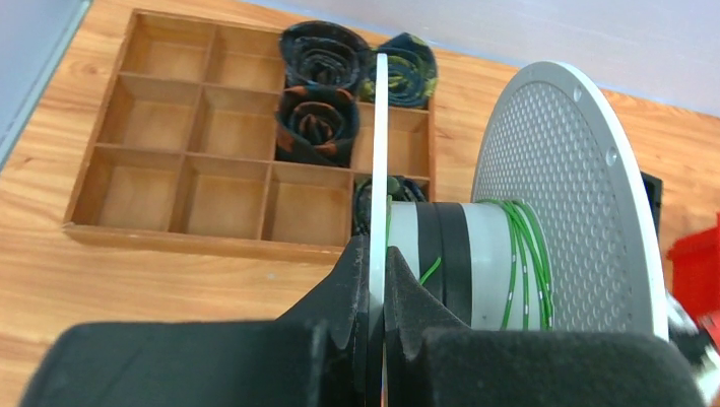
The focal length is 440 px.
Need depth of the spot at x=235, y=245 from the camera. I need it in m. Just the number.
0.416
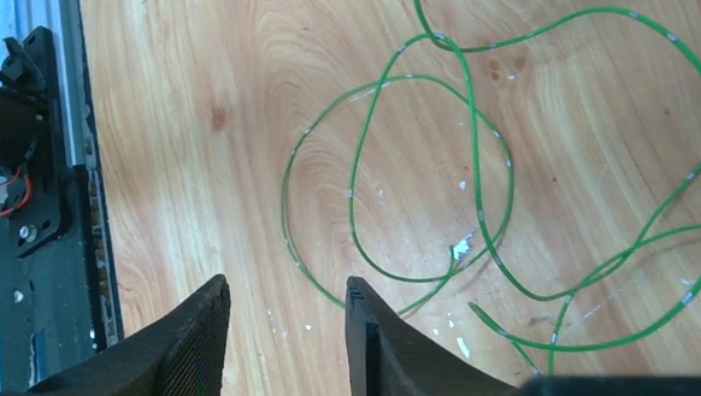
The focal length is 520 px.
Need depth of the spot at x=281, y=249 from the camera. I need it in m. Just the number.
0.278
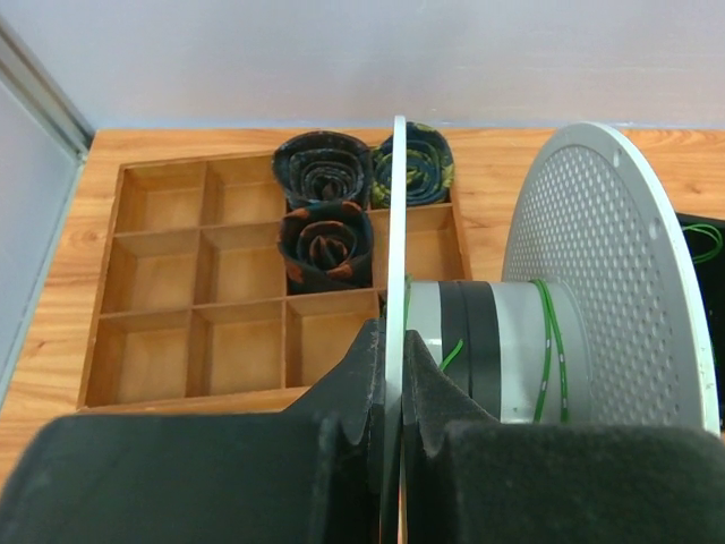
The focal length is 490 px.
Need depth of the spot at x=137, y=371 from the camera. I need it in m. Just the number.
0.474
